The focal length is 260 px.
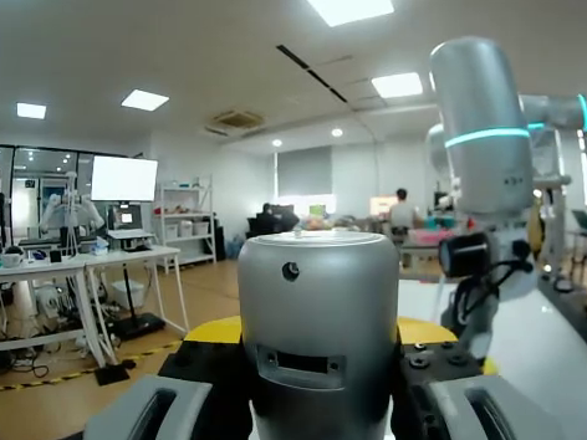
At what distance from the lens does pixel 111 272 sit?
351.2 cm

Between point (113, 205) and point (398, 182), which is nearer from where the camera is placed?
point (113, 205)

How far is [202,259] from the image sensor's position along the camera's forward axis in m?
4.805

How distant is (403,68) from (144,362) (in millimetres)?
3821

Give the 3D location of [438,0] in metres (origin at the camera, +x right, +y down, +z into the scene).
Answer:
(1.097, -1.761, 1.307)

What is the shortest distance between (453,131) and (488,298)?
0.568ft

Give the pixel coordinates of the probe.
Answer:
(320, 359)

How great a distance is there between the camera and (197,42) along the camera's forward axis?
2.038 m

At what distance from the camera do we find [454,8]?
1.337 m

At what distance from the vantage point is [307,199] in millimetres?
5802

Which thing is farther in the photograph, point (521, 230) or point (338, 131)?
point (338, 131)

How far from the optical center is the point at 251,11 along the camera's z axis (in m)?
1.678

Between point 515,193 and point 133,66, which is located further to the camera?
point 133,66

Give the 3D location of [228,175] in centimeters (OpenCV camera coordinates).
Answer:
(-147.5, -96.8, 573.3)

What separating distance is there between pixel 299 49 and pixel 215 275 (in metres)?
3.414

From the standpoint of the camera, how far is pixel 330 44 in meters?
2.187

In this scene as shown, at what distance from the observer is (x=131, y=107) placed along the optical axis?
3223 mm

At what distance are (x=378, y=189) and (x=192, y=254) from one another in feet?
13.115
